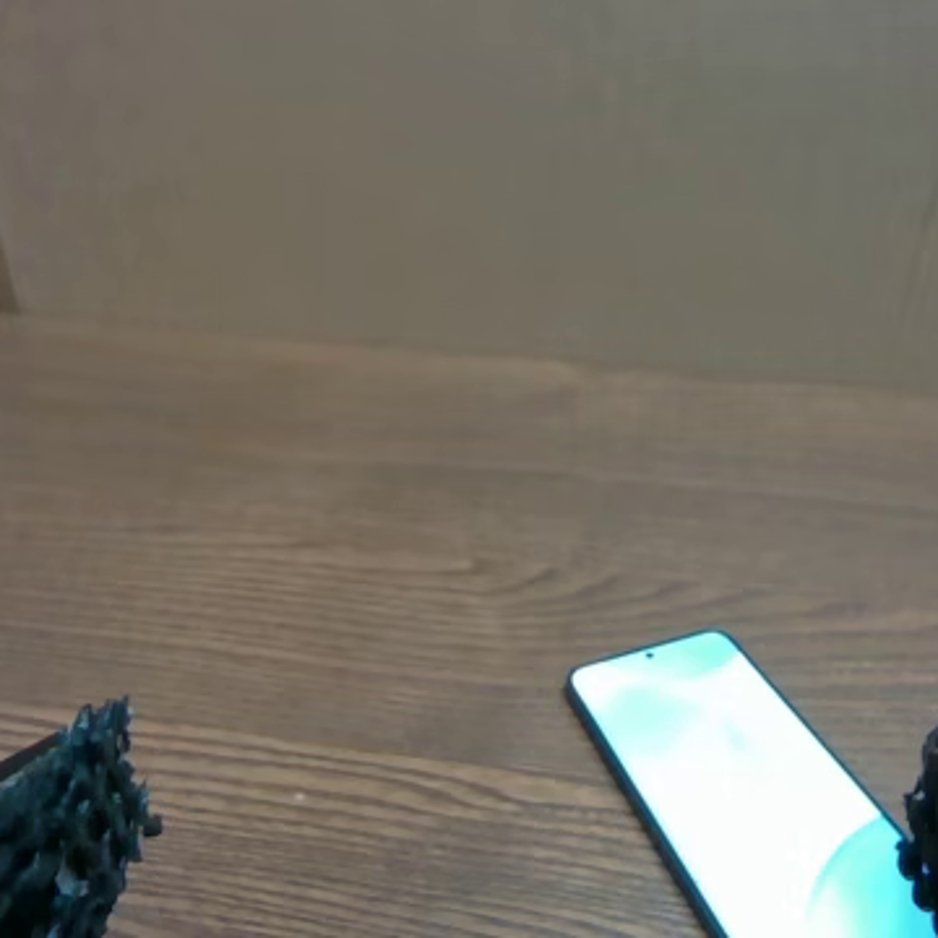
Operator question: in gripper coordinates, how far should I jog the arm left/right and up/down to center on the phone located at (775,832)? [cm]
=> 8 to the right, then 16 down
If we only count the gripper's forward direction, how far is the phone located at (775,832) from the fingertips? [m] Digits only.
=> 0.13
